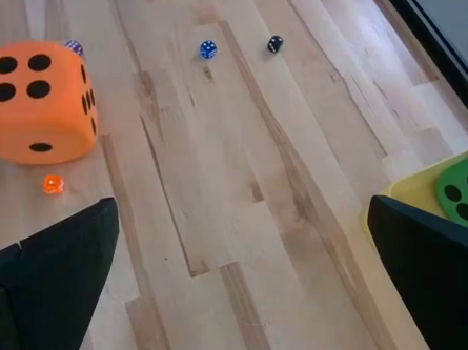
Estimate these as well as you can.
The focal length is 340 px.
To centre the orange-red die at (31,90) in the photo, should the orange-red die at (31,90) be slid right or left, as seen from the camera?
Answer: Right.
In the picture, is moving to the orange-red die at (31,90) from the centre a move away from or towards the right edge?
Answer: Away from.
